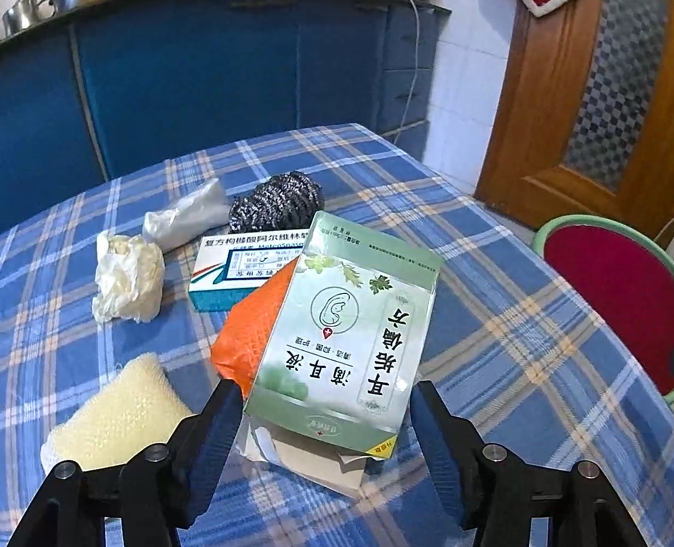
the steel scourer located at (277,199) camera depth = 215 mm
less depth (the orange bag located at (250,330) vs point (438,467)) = Point (438,467)
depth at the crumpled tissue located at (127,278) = 153 mm
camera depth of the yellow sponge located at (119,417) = 116 mm
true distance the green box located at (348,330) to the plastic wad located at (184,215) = 156 mm
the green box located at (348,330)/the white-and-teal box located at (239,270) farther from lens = The white-and-teal box
